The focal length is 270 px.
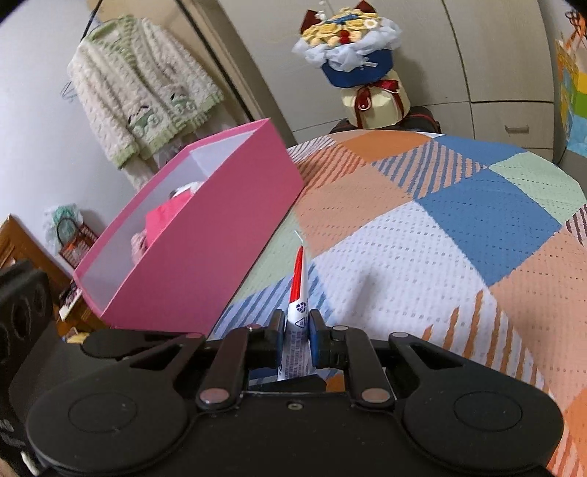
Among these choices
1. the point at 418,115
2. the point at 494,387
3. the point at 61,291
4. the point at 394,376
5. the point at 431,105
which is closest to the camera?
the point at 494,387

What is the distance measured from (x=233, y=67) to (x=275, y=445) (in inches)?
51.21

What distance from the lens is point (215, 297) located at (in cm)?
27.3

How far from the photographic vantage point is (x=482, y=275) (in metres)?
0.179

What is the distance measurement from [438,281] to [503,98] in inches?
34.77

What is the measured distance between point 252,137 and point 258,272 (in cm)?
15.4

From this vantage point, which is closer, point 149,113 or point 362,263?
point 362,263

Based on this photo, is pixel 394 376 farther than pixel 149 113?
No

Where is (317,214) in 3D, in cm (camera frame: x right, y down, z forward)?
(2.7, -4.9, 32.5)

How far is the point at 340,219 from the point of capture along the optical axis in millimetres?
297

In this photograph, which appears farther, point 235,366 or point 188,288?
point 188,288

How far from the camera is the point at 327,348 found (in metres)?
0.096

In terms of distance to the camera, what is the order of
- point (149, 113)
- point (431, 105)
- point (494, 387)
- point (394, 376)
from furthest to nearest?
point (149, 113), point (431, 105), point (394, 376), point (494, 387)

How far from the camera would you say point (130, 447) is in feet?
0.115

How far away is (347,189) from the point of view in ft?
1.086

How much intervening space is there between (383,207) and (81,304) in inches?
51.47

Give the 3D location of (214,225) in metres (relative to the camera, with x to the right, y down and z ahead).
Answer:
(-0.079, -0.029, 0.261)

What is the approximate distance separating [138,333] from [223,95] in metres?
1.153

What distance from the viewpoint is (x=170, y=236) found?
0.223 metres

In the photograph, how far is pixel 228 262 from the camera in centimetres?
28.2

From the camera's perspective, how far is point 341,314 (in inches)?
8.64

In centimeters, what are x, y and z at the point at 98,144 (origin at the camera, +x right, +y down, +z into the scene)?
(-114.7, -64.5, 119.6)

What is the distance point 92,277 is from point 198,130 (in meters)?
1.056
